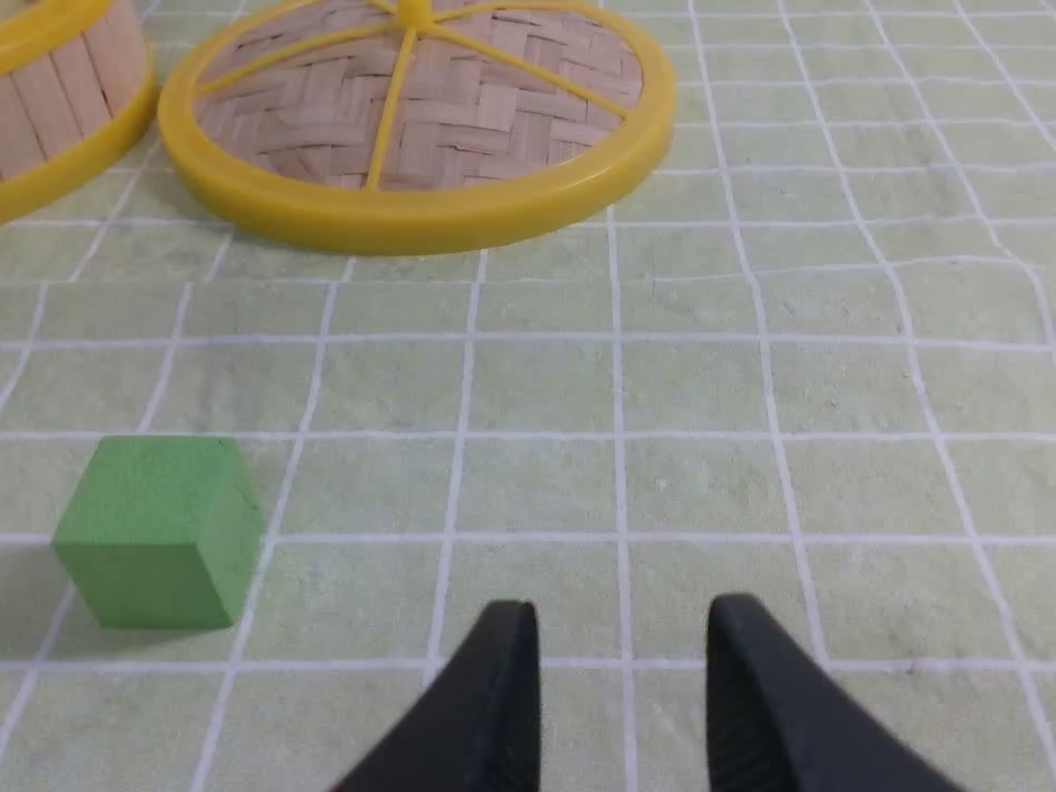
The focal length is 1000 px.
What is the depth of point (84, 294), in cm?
36.1
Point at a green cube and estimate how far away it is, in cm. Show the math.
Position in the image: (155, 542)
Opposite edges: (57, 531), (261, 533)
Apparent span = sqrt((261 - 57)^2 + (533 - 531)^2) = 204 px
Physical span ≈ 5.1 cm
Distance = focal length * physical span / apparent span = 1000 * 5.1 / 204 = 25.0 cm
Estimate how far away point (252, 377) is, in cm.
32.9
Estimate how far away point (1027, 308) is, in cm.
35.2
